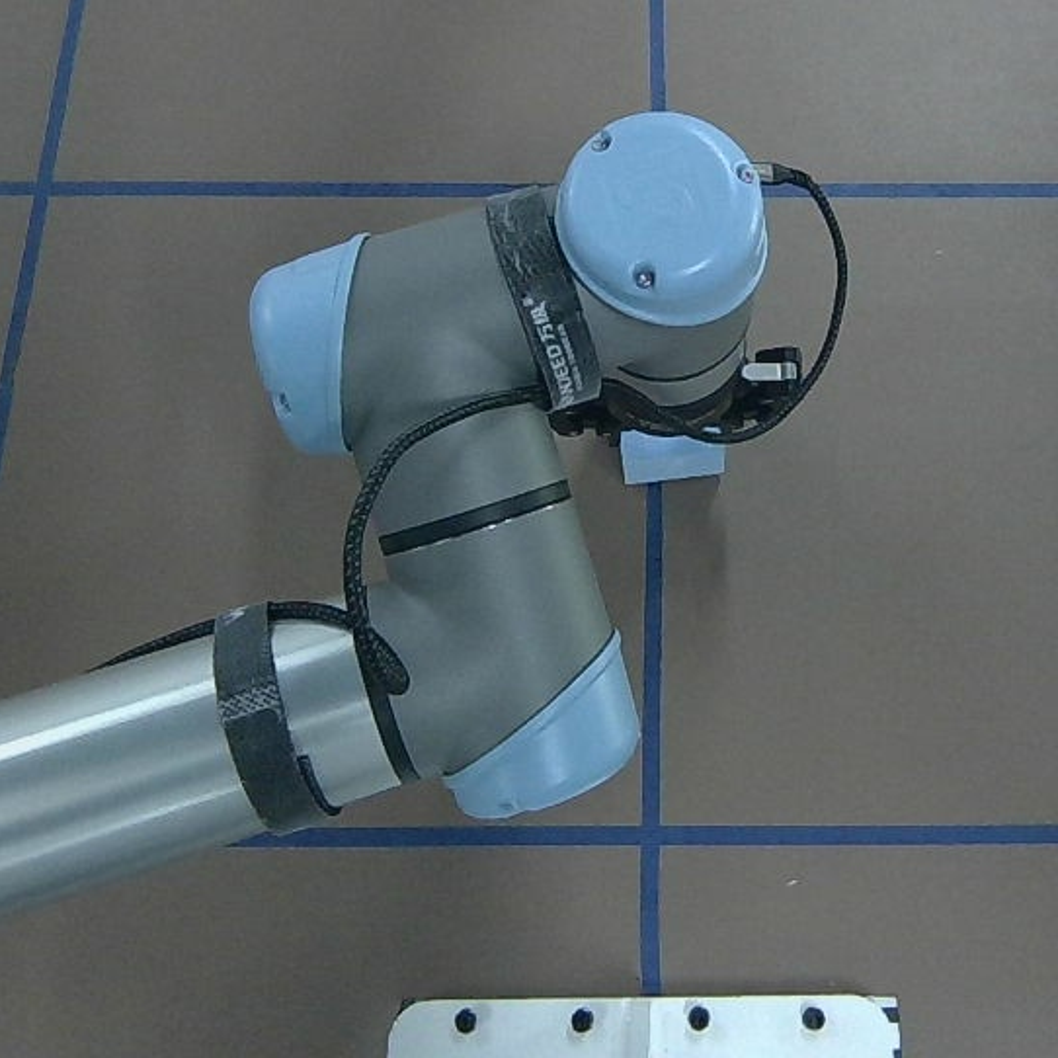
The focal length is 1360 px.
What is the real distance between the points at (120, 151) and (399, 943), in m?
0.529
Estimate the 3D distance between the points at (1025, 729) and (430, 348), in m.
0.465
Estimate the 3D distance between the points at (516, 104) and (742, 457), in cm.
29.3
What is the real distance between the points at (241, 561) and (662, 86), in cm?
41.0
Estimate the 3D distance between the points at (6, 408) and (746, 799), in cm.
50.7
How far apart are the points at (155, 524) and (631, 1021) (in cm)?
39.5
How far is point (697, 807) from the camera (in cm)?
76.3
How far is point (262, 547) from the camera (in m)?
0.814
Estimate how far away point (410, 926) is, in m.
0.739
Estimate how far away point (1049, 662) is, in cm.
79.3
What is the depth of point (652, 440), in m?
0.771
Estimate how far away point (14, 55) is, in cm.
93.3
